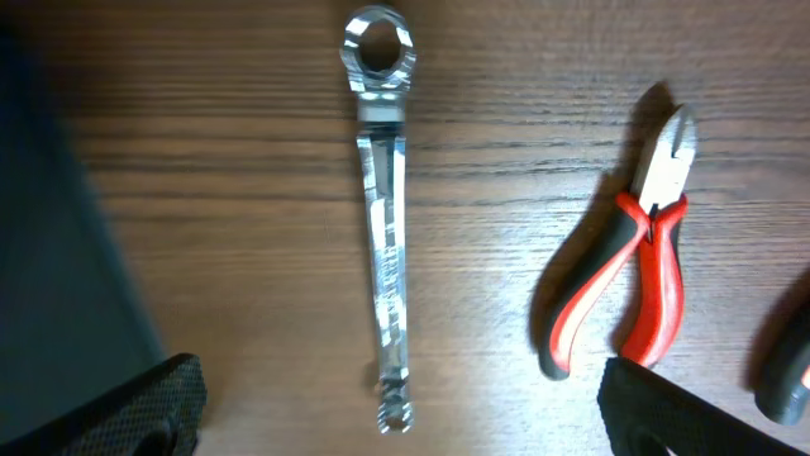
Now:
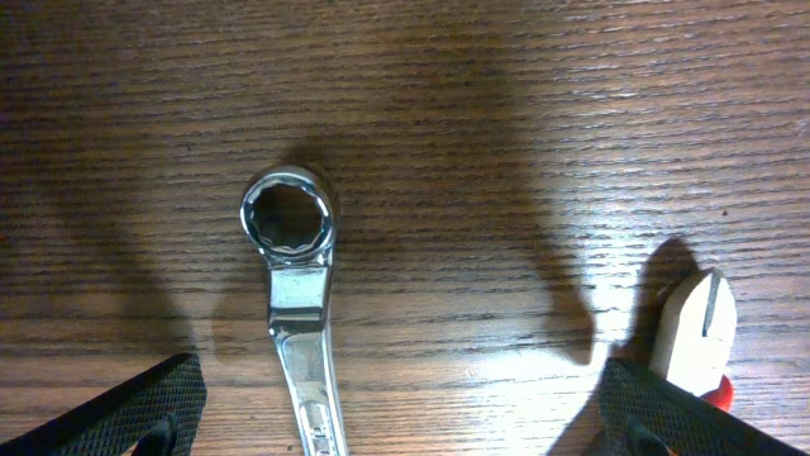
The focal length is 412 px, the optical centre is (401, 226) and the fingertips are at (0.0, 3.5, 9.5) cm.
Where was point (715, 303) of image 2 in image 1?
[683, 131]
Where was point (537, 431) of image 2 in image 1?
[542, 244]
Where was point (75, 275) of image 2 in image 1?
[202, 100]
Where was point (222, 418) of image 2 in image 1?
[302, 229]
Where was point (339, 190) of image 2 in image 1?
[415, 33]
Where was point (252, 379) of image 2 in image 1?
[331, 195]
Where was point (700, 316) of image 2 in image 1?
[671, 141]
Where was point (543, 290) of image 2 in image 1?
[558, 124]
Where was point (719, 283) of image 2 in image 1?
[687, 116]
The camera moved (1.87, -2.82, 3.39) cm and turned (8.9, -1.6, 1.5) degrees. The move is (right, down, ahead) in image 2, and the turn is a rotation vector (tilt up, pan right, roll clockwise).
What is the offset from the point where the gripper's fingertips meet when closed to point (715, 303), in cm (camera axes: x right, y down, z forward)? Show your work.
Same point in image 1: (683, 131)
Lens distortion: small
With the camera's turn undone = (683, 131) rotated by (-8.9, 1.6, -1.5) degrees = (691, 188)
Shift in y = 188 − 303 = -115 px
Pixels from centre = 188 − 226 = -38 px
Depth = (focal length × move down − pixels from centre × move ahead) ÷ shift = (412 × (-2.82) − (-38) × 3.39) ÷ (-115) = (-1161.84 − (-128.82)) ÷ (-115) = -1033.02 ÷ (-115) = 9.0 cm
Right of the camera = (x − centre x) × depth ÷ focal length = (715 − 401) × 9.0 ÷ 412 = 6.9 cm
Down from the camera = (y − centre y) × depth ÷ focal length = (303 − 226) × 9.0 ÷ 412 = 1.7 cm
From the fingertips = (right, down, depth) − fingertips = (6.9, 1.7, 9.0) − (0.0, 3.5, 9.5) = (6.9, -1.8, -0.5) cm
Would closing now pinch that exact spot? no
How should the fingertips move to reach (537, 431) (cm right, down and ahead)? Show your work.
Same point in image 1: (542, 244)
Lens distortion: small
With the camera's turn undone = (542, 244) rotated by (-8.9, 1.6, -1.5) degrees = (559, 306)
Shift in y = 306 − 431 = -125 px
Pixels from centre = 306 − 226 = 80 px
Depth = (focal length × move down − pixels from centre × move ahead) ÷ shift = (412 × (-2.82) − 80 × 3.39) ÷ (-125) = (-1161.84 − 271.2) ÷ (-125) = -1433.04 ÷ (-125) = 11.5 cm
Right of the camera = (x − centre x) × depth ÷ focal length = (537 − 401) × 11.5 ÷ 412 = 3.8 cm
Down from the camera = (y − centre y) × depth ÷ focal length = (431 − 226) × 11.5 ÷ 412 = 5.7 cm
From the fingertips = (right, down, depth) − fingertips = (3.8, 5.7, 11.5) − (0.0, 3.5, 9.5) = (3.8, 2.2, 2.0) cm
Would closing now pinch that exact spot? no
